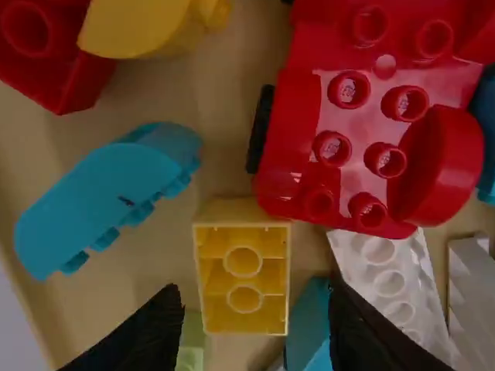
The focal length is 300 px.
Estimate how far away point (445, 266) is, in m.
0.122
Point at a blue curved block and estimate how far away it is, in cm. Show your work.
Location: (100, 193)
Edges: (19, 260), (191, 129)
Span in the image = sqrt((191 - 19)^2 + (260 - 129)^2) = 216 px
True span ≈ 6.8 cm
Distance from the camera = focal length * true span / span in the image = 300 * 6.8 / 216 = 9.4 cm
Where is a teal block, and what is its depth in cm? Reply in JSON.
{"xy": [307, 328], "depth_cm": 11.6}
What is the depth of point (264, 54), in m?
0.097
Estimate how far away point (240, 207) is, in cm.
10.6
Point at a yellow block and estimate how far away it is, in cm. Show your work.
Location: (243, 282)
Edges: (239, 334), (243, 197)
Span in the image = sqrt((243 - 239)^2 + (334 - 197)^2) = 137 px
True span ≈ 5.0 cm
Distance from the camera = focal length * true span / span in the image = 300 * 5.0 / 137 = 10.9 cm
